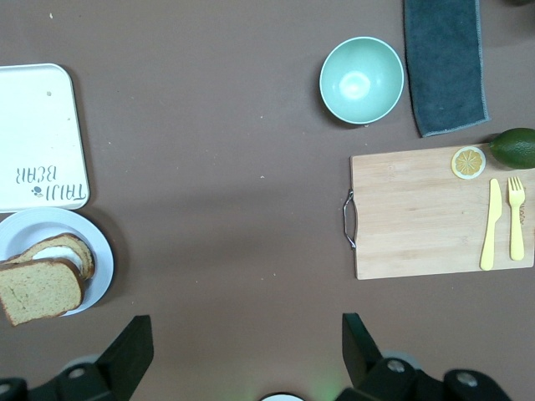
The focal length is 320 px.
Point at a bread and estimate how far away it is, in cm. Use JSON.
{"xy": [39, 288], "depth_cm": 54.7}
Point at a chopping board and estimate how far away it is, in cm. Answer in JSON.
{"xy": [420, 216], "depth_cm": 59.3}
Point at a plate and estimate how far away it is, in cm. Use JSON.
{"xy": [27, 227], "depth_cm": 61.0}
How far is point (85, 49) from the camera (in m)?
0.569
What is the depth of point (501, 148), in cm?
52.1
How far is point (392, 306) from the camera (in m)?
0.636
